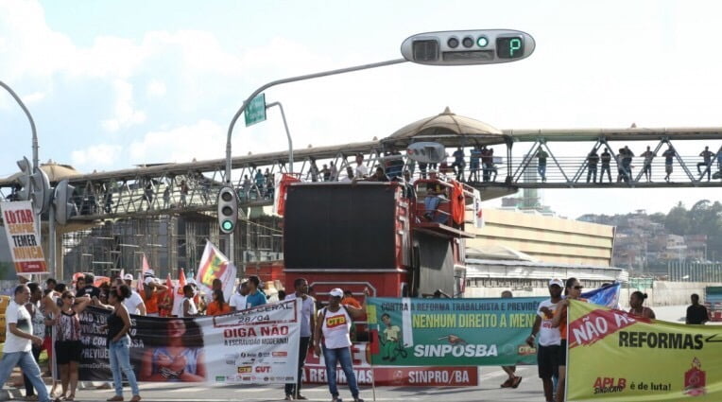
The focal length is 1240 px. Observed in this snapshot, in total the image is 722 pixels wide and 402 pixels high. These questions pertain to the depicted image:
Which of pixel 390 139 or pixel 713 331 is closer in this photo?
pixel 713 331

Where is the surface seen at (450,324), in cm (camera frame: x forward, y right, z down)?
(1792, 129, 178)

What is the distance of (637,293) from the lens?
53.4 ft

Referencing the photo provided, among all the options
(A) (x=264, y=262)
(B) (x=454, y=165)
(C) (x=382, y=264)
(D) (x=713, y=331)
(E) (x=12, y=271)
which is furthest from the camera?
(E) (x=12, y=271)

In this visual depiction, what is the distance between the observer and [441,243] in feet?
86.9

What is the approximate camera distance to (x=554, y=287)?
15.3m

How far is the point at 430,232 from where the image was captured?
81.5 ft

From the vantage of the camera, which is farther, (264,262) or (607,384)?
(264,262)

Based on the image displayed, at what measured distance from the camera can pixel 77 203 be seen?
6631cm

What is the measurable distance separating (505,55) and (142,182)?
46495 mm

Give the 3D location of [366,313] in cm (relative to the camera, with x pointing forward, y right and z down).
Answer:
(1795, 7, 162)

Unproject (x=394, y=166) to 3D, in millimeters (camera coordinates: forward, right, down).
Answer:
(40438, 1090, -1105)

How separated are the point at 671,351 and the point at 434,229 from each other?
10591 mm

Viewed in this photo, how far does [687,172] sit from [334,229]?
101 ft

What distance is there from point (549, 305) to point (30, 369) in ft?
21.7

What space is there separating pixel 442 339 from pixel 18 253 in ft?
26.1

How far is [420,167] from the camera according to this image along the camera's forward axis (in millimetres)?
44375

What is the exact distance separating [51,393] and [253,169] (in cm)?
4334

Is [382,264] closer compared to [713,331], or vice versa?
[713,331]

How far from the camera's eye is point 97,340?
17.9m

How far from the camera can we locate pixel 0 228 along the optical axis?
74125 millimetres

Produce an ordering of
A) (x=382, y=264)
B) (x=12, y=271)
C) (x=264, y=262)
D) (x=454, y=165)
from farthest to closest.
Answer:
(x=12, y=271)
(x=264, y=262)
(x=454, y=165)
(x=382, y=264)

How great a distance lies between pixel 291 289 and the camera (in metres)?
22.2
